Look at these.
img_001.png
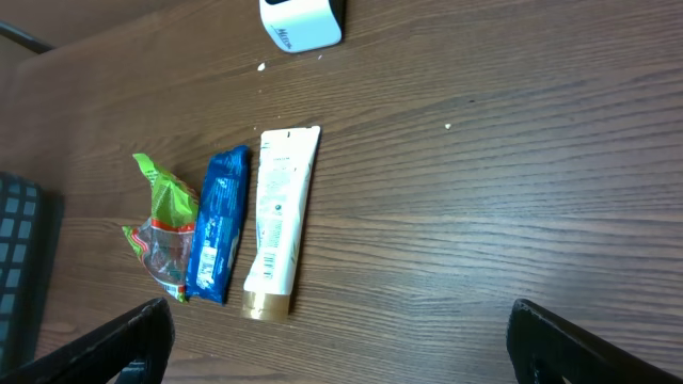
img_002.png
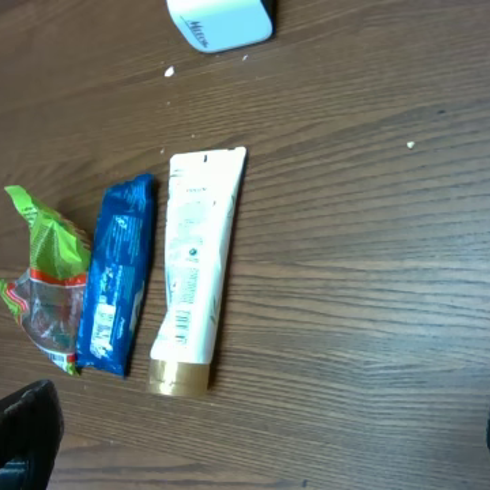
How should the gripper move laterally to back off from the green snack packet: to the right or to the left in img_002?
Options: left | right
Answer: right
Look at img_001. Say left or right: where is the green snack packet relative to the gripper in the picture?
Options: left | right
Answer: left
